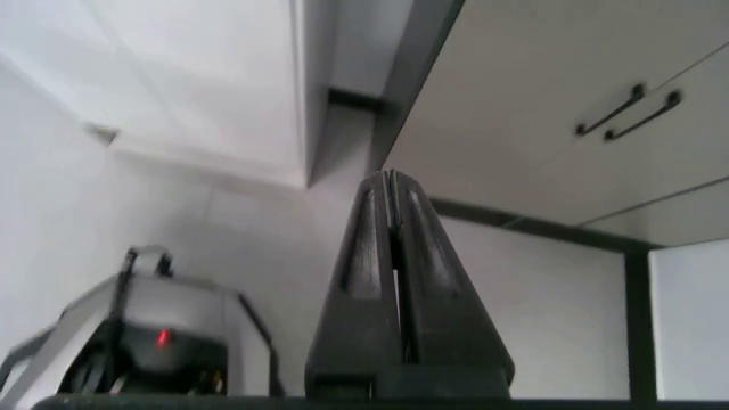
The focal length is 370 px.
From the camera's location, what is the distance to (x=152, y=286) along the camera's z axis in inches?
39.63

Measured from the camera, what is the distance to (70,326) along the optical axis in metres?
0.949

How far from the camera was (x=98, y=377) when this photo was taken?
3.045ft

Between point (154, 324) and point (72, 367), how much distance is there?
194 millimetres

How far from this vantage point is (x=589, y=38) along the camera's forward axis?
0.446m

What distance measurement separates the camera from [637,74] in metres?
0.497

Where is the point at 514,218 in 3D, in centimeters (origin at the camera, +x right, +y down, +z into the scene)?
(48.0, 5.1, 116.8)

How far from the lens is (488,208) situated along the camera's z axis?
1129 mm

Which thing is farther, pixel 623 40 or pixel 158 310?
pixel 158 310

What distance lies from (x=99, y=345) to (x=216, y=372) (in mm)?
297

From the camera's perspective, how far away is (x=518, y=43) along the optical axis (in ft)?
1.535

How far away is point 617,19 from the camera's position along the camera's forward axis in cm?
41.8

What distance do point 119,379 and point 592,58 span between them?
1.205m

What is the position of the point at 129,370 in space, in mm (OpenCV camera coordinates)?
(-595, 434, 945)

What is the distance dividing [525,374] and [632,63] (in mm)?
1032

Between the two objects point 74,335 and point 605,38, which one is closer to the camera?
point 605,38
